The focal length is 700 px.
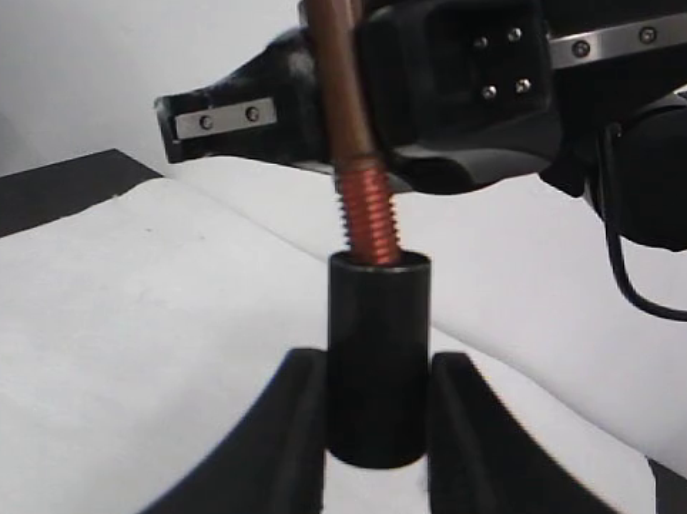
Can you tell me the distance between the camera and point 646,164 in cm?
25.3

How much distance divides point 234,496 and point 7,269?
1.753ft

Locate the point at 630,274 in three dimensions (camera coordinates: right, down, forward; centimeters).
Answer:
(27.4, 1.6, 67.0)

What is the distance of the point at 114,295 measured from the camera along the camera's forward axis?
58.0 cm

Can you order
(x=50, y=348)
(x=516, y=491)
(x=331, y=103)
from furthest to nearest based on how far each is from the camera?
(x=50, y=348) → (x=331, y=103) → (x=516, y=491)

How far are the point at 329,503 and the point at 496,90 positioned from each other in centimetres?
39.5

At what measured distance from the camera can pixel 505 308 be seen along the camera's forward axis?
733 mm

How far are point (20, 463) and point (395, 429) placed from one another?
0.37 metres

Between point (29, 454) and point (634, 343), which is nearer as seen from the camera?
point (29, 454)

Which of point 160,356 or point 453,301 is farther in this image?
point 453,301

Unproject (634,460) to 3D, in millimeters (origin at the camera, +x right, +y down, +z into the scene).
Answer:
(285, 198, 703)

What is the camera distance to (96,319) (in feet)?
1.79

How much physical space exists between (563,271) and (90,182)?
48.3cm

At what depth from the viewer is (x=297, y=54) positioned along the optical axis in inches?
4.88

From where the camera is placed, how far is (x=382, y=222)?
4.39 inches

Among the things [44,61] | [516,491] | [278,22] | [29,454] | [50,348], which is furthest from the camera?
[44,61]

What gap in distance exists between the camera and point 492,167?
16.2cm

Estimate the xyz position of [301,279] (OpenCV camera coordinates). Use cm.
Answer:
(-4.3, 2.3, 73.0)

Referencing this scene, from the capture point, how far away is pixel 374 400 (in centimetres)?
11.1

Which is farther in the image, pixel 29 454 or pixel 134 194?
pixel 134 194

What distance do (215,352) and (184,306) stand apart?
0.192 feet

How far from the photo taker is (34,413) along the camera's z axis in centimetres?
44.8

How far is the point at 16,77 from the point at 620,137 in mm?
751
